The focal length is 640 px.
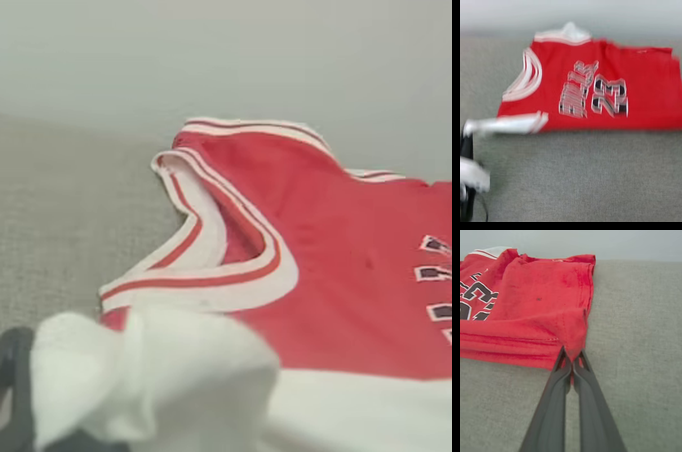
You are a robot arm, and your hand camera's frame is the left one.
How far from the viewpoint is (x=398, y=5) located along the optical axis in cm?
53.4

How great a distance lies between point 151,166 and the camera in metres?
0.358

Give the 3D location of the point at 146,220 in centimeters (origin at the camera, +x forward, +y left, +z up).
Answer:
(30.4, 3.8, 0.3)

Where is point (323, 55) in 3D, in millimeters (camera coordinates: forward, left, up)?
(547, -72, 133)

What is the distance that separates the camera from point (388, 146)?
60.0 cm

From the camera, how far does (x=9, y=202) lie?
0.280 meters

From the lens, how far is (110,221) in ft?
0.958

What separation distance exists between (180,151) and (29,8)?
0.211 metres

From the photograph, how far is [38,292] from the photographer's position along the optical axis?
23.4 cm

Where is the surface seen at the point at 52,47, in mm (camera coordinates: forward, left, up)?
(511, 139, 145)

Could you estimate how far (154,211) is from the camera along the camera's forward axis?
31.4 cm

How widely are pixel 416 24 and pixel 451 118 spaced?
0.297 ft

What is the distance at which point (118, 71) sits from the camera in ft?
1.735

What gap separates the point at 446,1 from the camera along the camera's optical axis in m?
0.538

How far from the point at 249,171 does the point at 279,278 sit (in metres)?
0.114
